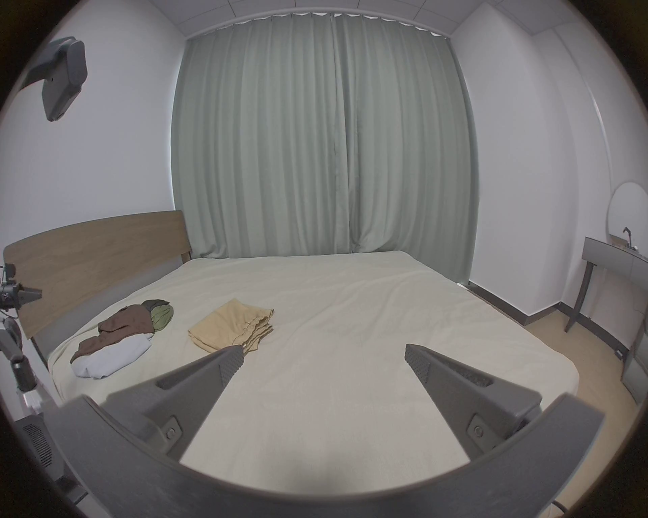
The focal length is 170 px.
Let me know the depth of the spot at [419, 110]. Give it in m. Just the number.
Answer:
1.08
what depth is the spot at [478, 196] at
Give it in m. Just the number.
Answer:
1.23
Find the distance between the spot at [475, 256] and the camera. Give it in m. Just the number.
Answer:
1.38
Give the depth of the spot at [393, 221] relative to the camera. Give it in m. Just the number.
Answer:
1.37
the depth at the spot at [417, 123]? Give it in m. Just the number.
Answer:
1.12
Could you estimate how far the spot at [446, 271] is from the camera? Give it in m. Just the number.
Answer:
1.49
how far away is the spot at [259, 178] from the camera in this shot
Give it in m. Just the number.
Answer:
1.31
